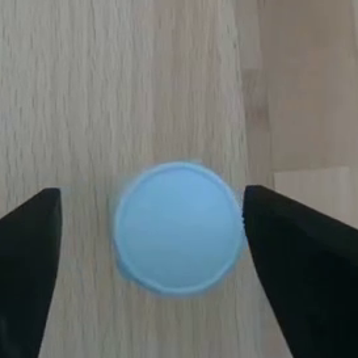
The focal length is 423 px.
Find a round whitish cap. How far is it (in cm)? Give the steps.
Location: (179, 227)
Edges: (169, 162), (187, 293)
Size in the image = √((187 − 169)² + (293 − 162)²) = 132 px
True size ≈ 2.6 cm
Distance from the camera = focal length × true size ÷ size in the image = 423 × 2.6 ÷ 132 = 8.3 cm
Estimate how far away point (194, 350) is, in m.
0.14
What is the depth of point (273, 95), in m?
0.20
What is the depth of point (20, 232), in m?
0.08
